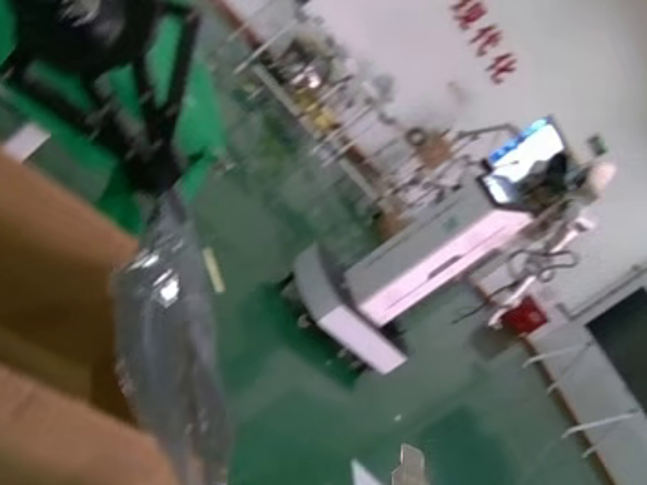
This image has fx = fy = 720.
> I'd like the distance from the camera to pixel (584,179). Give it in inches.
132.6 in
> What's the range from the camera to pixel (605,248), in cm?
797.7 cm
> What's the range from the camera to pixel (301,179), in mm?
5330 mm
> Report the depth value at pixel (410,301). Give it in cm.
353.3 cm
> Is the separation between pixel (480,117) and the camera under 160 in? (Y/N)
N
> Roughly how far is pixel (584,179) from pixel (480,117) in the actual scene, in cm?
398.1 cm
